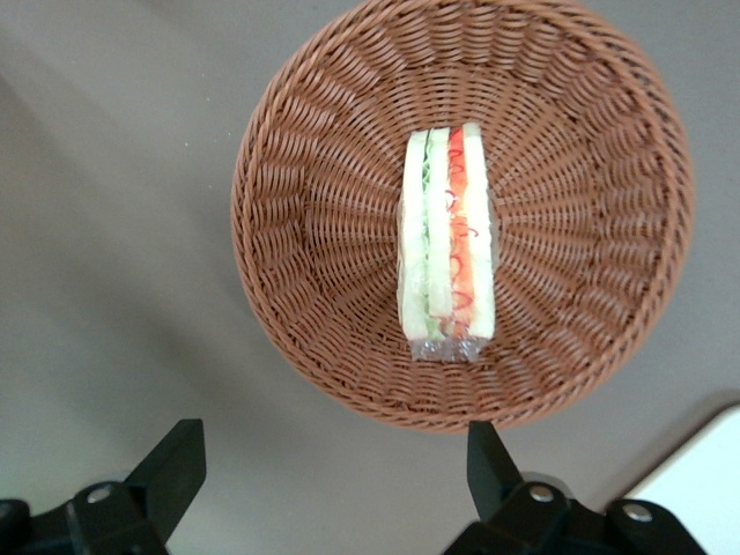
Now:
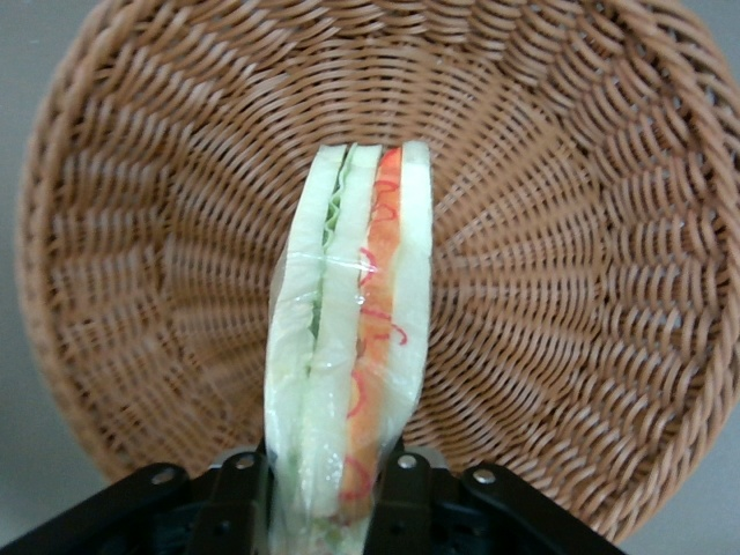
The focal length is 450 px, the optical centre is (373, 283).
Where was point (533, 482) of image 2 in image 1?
[565, 342]
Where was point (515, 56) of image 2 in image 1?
[520, 66]
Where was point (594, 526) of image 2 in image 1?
[603, 356]
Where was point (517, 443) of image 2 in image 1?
[552, 321]
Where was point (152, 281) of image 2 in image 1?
[299, 243]
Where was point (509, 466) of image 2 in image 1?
[548, 337]
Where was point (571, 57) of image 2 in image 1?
[556, 64]
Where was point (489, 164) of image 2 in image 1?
[512, 137]
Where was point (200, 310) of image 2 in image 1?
[331, 258]
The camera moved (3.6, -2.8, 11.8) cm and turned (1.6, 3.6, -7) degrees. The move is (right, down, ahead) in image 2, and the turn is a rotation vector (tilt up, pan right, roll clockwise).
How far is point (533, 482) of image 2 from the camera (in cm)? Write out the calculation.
Match in image 1: (565, 342)
Lens distortion: small
Without the rotation = (565, 342) rotated by (-1.6, -3.6, 7) degrees = (524, 374)
Disparity in y = 374 - 482 = -108 px
Pixels from centre = 374 - 283 = 91 px
Depth = (focal length * move down - pixels from centre * move ahead) / disparity = (450 * (-2.8) - 91 * 11.8) / (-108) = (-1260 - 1073.8) / (-108) = -2333.8 / (-108) = 21.6 cm
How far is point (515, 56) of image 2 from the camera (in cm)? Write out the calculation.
Match in image 1: (520, 66)
Lens distortion: small
Without the rotation = (520, 66) rotated by (-1.6, -3.6, 7) degrees = (511, 102)
Disparity in y = 102 - 56 = 46 px
Pixels from centre = 102 - 283 = -181 px
Depth = (focal length * move down - pixels from centre * move ahead) / disparity = (450 * (-2.8) - (-181) * 11.8) / 46 = (-1260 - (-2135.8)) / 46 = 875.8 / 46 = 19.0 cm
